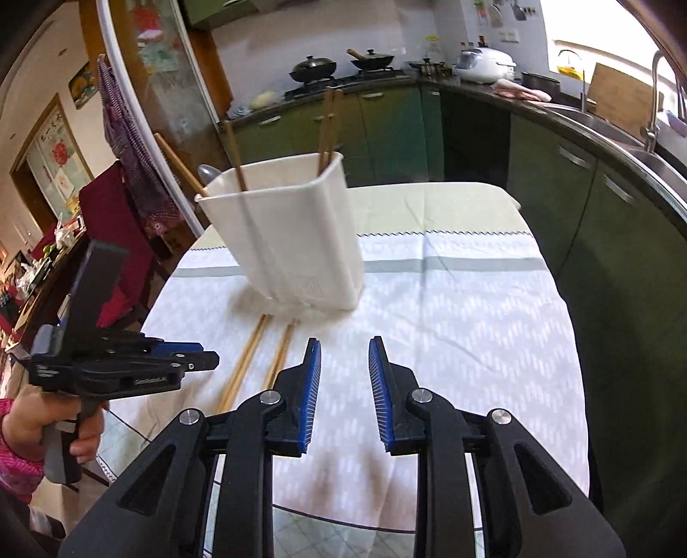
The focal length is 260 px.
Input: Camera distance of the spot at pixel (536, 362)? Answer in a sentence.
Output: The photo places the spot at pixel (536, 362) at a depth of 20 centimeters.
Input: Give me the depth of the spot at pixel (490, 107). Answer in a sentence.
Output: The z-distance from the camera to the spot at pixel (490, 107) is 73 centimeters.
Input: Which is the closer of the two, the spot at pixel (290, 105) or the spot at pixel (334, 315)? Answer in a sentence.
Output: The nearer to the camera, of the spot at pixel (290, 105) and the spot at pixel (334, 315), is the spot at pixel (334, 315).
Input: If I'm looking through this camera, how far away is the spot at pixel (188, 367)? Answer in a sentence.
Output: In this image, the depth of the spot at pixel (188, 367) is roughly 19 centimeters.
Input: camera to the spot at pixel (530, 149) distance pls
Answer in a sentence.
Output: Seen from the camera, the spot at pixel (530, 149) lies at a depth of 63 centimeters.
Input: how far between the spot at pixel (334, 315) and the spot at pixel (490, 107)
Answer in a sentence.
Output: A string stretched from the spot at pixel (334, 315) to the spot at pixel (490, 107) would measure 102 centimeters.
